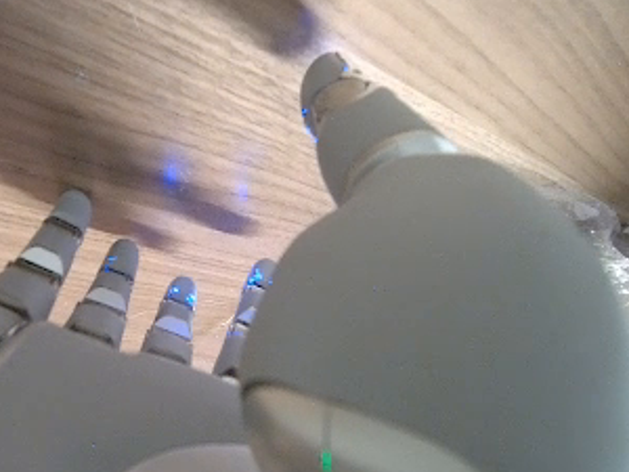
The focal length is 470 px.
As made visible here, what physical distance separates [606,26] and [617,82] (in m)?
0.031

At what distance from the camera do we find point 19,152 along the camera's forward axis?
14.7cm

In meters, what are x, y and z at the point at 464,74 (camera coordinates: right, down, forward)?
(0.047, -0.050, 0.173)

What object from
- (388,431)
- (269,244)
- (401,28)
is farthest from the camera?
(269,244)

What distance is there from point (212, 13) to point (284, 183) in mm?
81

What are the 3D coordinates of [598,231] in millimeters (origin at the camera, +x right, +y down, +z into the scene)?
(146, -2, 293)

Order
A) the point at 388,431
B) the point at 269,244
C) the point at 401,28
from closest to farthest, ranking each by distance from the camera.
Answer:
the point at 388,431 → the point at 401,28 → the point at 269,244

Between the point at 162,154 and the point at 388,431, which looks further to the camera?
the point at 162,154

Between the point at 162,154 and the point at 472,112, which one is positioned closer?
the point at 162,154

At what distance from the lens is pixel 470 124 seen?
19.6cm

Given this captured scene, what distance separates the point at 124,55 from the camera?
0.130 meters

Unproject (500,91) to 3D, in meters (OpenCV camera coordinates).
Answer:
(0.062, -0.047, 0.185)

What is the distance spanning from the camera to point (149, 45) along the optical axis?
5.10 inches

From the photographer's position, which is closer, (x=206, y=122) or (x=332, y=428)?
(x=332, y=428)

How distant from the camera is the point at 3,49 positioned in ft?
0.383

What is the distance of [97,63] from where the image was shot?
129 mm

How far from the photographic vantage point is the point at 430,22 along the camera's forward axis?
15.1 centimetres

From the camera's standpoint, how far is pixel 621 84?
198mm

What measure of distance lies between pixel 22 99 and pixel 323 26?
0.096 meters

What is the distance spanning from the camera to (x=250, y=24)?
13.4 cm

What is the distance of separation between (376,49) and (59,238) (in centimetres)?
11.3

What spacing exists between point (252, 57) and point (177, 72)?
0.078ft

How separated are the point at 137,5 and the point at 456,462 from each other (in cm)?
12.2
